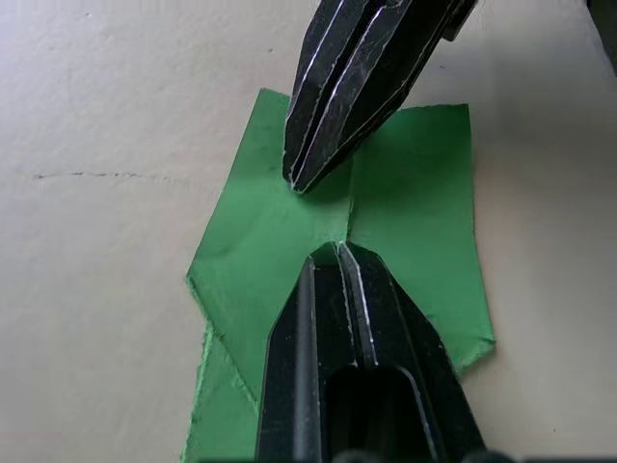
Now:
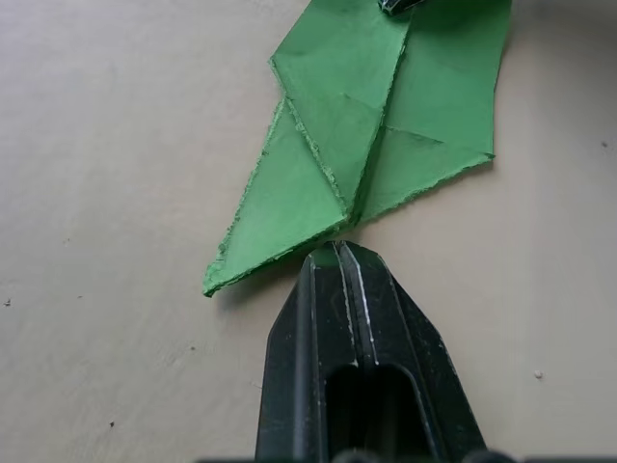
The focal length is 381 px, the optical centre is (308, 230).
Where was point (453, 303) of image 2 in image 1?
out of view
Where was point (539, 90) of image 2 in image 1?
[525, 212]
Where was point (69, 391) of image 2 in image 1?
out of view
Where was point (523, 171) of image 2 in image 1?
[535, 340]
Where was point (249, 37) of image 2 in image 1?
[159, 235]
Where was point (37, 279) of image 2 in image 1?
out of view
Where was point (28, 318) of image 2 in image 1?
out of view
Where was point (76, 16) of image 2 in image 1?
out of view
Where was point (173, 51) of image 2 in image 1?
[64, 279]
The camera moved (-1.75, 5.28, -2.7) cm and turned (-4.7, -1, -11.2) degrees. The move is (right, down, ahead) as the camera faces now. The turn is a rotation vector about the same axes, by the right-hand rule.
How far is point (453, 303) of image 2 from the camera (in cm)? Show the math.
Same point in image 1: out of view, so can't triangulate
Estimated depth ≈ 10.7 cm
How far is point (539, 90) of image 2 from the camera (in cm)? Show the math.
Same point in image 1: (525, 212)
Lens distortion: small
Without the rotation = (525, 212) rotated by (4.7, 1, 11.2) degrees = (537, 224)
Disparity in y = 224 - 90 = 134 px
Pixels from centre = 224 - 230 = -6 px
Depth = (focal length * move down - pixels from centre * move ahead) / disparity = (381 * 5.28 - (-6) * (-2.7)) / 134 = (2011.68 - 16.2) / 134 = 1995.48 / 134 = 14.9 cm
